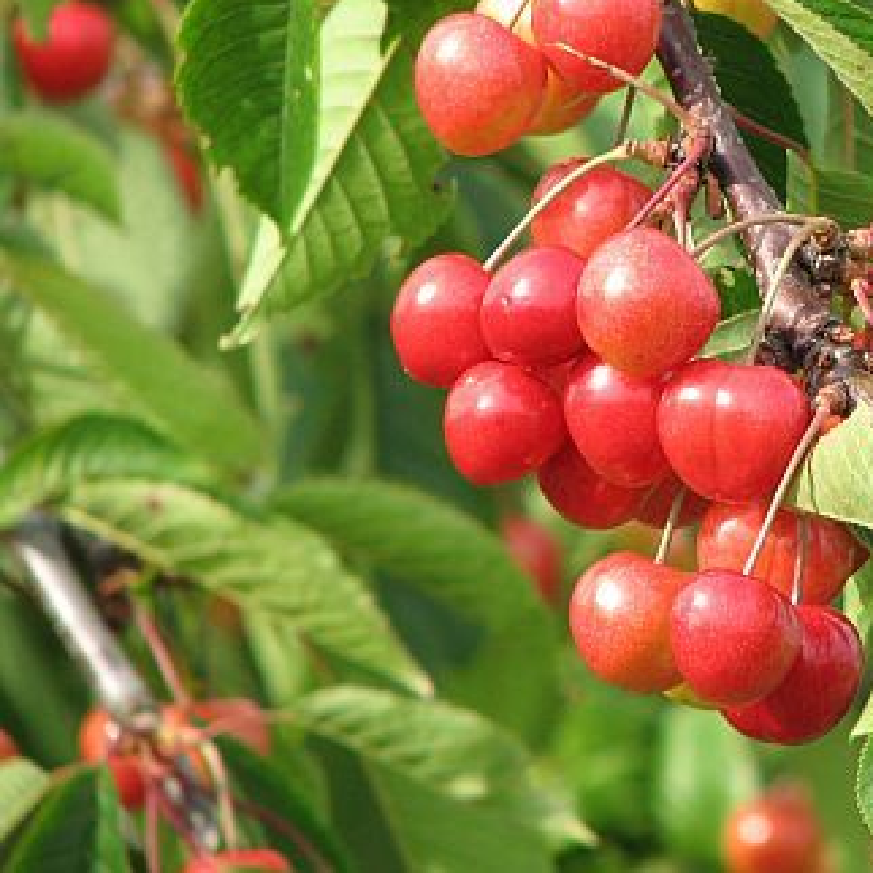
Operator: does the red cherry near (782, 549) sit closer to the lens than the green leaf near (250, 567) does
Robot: yes
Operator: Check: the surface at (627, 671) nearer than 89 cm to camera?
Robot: yes
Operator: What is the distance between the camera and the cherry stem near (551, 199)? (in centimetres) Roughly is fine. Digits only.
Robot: 53
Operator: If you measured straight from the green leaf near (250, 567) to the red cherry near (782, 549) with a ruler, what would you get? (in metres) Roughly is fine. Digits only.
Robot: 0.25
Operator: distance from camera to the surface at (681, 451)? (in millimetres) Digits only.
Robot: 484
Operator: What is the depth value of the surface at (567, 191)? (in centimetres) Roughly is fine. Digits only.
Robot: 53
